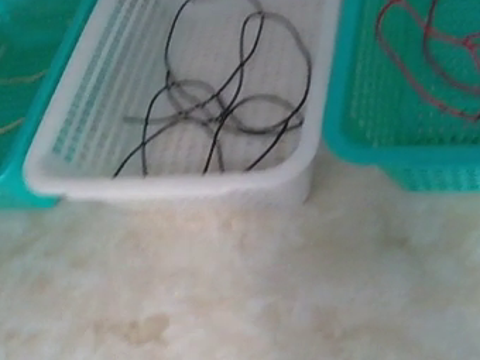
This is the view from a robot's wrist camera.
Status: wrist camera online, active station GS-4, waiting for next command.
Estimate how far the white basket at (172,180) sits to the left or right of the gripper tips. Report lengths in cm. Something like 5.1 cm to the left.
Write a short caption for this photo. Plastic baskets holding cords on a mottled surface
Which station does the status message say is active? GS-4
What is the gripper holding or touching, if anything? Nothing that can be seen; the gripper isn't in view
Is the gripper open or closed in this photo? Can't tell; no gripper is visible
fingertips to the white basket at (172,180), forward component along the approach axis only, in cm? 28.8 cm in the pointing direction.
